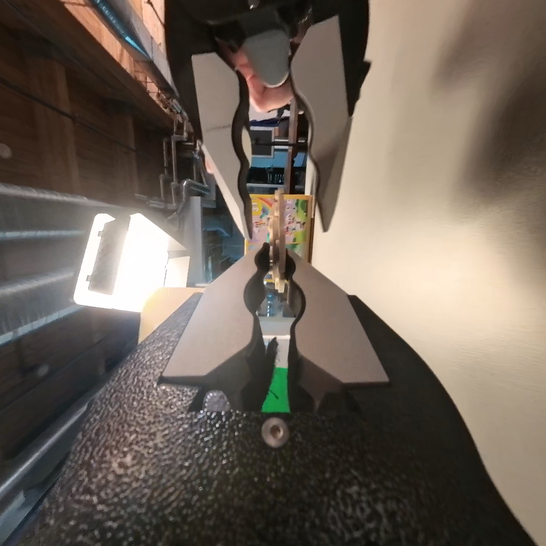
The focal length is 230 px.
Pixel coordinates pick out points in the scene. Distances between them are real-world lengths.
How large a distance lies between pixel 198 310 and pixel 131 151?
472.2 cm

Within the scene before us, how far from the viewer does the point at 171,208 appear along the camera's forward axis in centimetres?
442.4

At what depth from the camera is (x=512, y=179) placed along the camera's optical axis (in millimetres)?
81

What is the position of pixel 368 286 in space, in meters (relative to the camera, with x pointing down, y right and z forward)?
(0.011, 0.082, 0.195)

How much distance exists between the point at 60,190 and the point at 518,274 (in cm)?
371.7

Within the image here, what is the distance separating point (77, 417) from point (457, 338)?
11.157ft

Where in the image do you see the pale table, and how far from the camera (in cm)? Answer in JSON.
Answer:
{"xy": [443, 206], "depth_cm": 11.4}

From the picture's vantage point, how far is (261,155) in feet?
6.753

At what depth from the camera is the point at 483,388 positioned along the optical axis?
8.9 cm

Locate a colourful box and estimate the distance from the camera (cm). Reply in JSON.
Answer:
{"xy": [297, 226], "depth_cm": 50.2}

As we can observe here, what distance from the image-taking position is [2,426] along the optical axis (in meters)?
2.046

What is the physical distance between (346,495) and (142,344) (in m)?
0.066

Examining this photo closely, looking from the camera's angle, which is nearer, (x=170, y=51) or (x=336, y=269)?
(x=170, y=51)

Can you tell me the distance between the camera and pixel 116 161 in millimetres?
3679

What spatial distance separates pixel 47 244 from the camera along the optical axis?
2628mm

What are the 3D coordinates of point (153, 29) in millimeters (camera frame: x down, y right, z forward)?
(-4235, -2072, 3988)

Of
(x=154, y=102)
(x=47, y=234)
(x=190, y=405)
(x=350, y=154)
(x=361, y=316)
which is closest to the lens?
(x=190, y=405)

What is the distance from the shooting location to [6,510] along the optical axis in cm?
166.1

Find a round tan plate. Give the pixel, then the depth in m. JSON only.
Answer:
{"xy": [277, 245], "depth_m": 0.119}

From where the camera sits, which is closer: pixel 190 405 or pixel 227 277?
pixel 190 405
